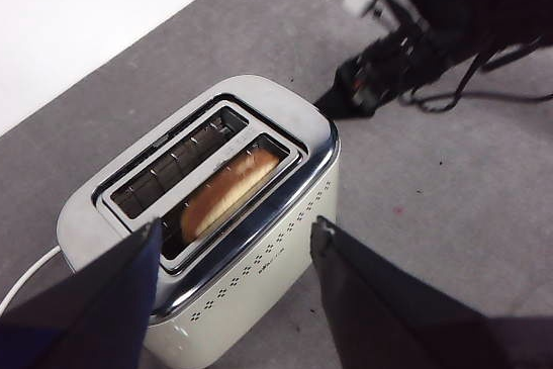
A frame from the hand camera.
Which way should the end effector shift to line up with the toaster near [223, 278], left or right?
=> left
What forward advance puts the fingertips level with the toaster near [223, 278]?
=> 0.183 m
What lateral correction lines the TCP up with the bread near [246, 170]?
=> 0.008 m to the right
Distance from the jaw tips to the bread near [246, 170] along the approach axis?
=> 0.252 m
in gripper-cam coordinates, is the toaster near [223, 278] an up move or a down move?
=> down
